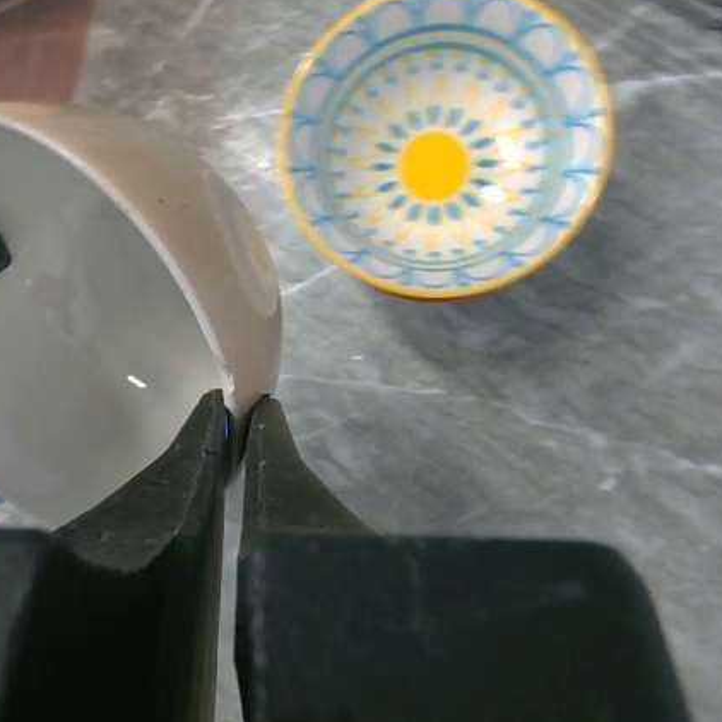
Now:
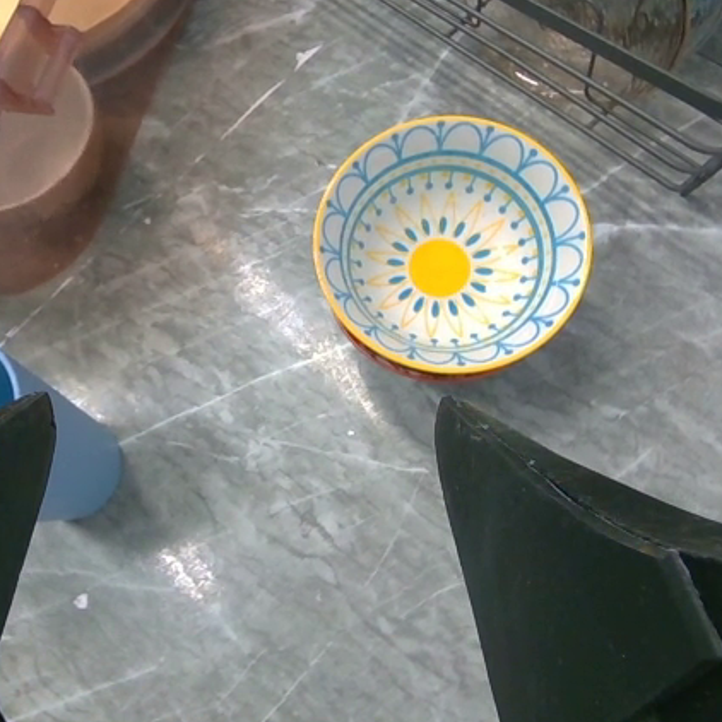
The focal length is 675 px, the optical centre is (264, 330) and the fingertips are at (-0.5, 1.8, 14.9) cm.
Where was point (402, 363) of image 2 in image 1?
[396, 291]
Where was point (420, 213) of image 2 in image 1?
[406, 103]
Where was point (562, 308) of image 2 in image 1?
[576, 205]
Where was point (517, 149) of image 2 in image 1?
[512, 13]
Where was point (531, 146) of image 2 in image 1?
[528, 6]
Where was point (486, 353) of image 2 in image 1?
[492, 267]
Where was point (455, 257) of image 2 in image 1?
[452, 151]
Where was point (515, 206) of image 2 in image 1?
[516, 81]
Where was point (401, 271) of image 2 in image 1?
[391, 175]
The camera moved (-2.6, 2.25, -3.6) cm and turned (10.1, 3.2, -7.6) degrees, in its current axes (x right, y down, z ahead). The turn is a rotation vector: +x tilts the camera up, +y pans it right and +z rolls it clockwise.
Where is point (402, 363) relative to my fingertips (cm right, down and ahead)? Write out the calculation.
In image 1: (396, 291)
Lens distortion: small
With the camera's turn undone = (396, 291) rotated by (-10.1, -3.2, 7.6) degrees = (354, 425)
Disparity in y = 425 - 363 = 62 px
Pixels from centre = 425 - 330 = 95 px
Depth = (focal length · move down - pixels from centre · move ahead) / disparity = (675 · 2.25 - 95 · (-3.6)) / 62 = (1518.75 - (-342)) / 62 = 1860.75 / 62 = 30.0 cm
Right of the camera = (x - centre x) · depth / focal length = (402 - 264) · 30.0 / 675 = 6.1 cm
Down from the camera = (y - centre y) · depth / focal length = (363 - 330) · 30.0 / 675 = 1.5 cm
From the fingertips = (right, down, depth) - fingertips = (6.1, 1.5, 30.0) - (-0.5, 1.8, 14.9) = (6.6, -0.3, 15.1) cm
Between the fingers? no
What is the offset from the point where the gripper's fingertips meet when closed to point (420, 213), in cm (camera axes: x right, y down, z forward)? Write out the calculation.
In image 1: (406, 103)
Lens distortion: small
With the camera's turn undone = (406, 103) rotated by (-10.1, -3.2, 7.6) degrees = (382, 248)
Disparity in x = 382 - 420 = -38 px
Pixels from centre = 382 - 264 = 118 px
Depth = (focal length · move right - pixels from centre · move ahead) / disparity = (675 · (-2.6) - 118 · (-3.6)) / (-38) = (-1755 - (-424.8)) / (-38) = -1330.2 / (-38) = 35.0 cm
Right of the camera = (x - centre x) · depth / focal length = (420 - 264) · 35.0 / 675 = 8.1 cm
Down from the camera = (y - centre y) · depth / focal length = (213 - 330) · 35.0 / 675 = -6.1 cm
From the fingertips = (right, down, depth) - fingertips = (8.1, -6.1, 35.0) - (-0.5, 1.8, 14.9) = (8.6, -7.9, 20.1) cm
Between the fingers? no
